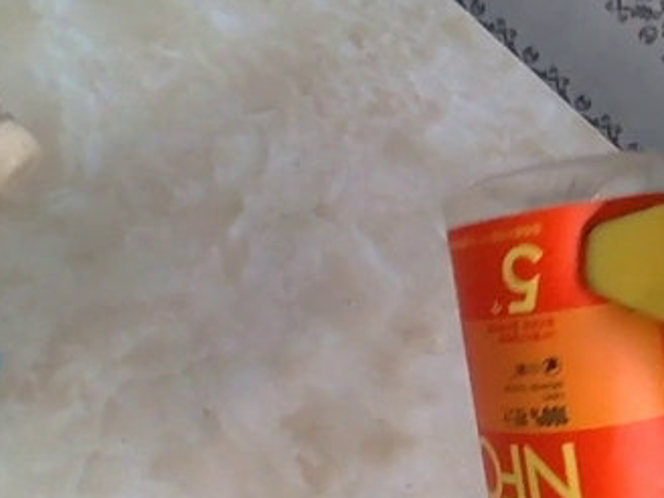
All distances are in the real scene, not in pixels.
[INFO] dist pixel (x=304, y=199) to pixel (x=375, y=9): 18.8 cm
[INFO] camera range to pixel (x=294, y=15): 52.1 cm
[INFO] range pixel (x=245, y=114) to pixel (x=15, y=5): 12.9 cm
[INFO] estimated depth of pixel (x=304, y=199): 43.9 cm
[INFO] pixel (x=245, y=114) depth: 45.7 cm
